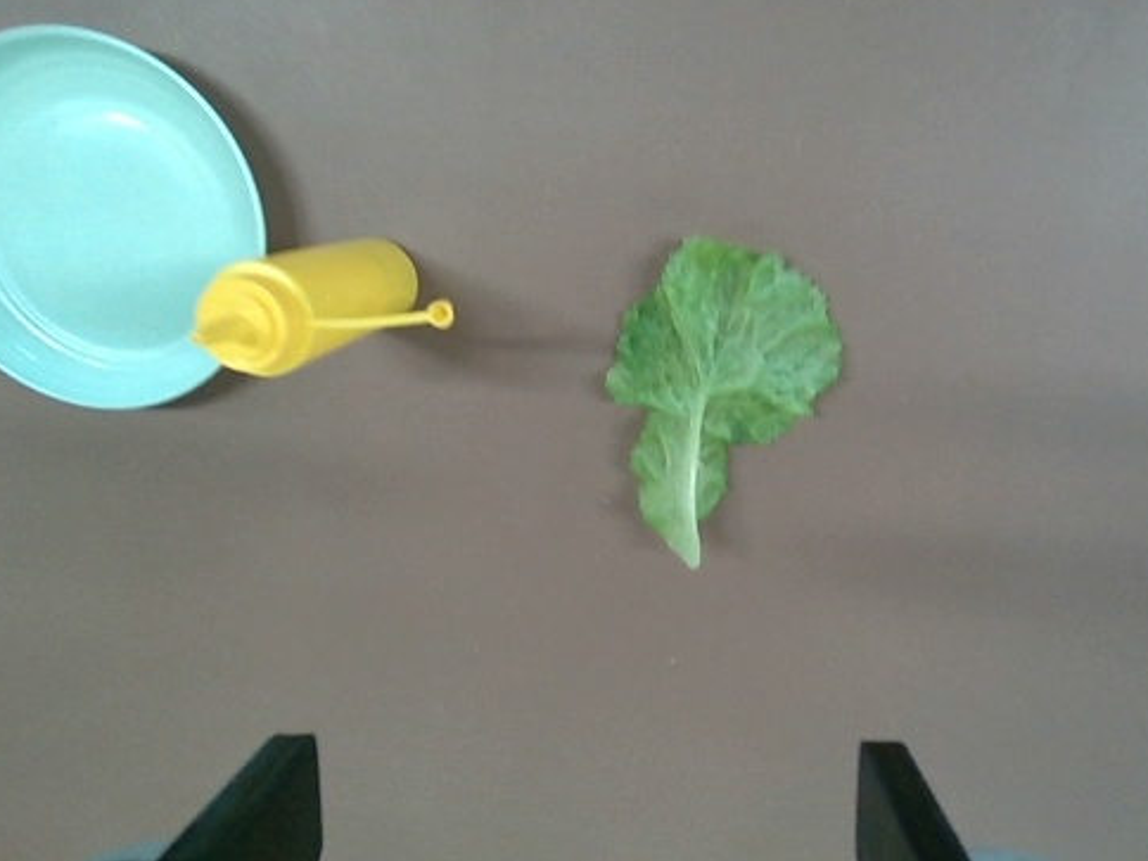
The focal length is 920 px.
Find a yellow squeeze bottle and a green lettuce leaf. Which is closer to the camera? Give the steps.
Yellow squeeze bottle: at (276, 311), depth ≈ 36.2 cm
Green lettuce leaf: at (729, 354), depth ≈ 48.9 cm
Depths: 36.2 < 48.9
Closer: yellow squeeze bottle
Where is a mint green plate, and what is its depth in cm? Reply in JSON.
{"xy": [74, 188], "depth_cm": 49.6}
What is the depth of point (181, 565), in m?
0.565
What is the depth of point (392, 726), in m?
0.588
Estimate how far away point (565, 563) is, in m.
0.549
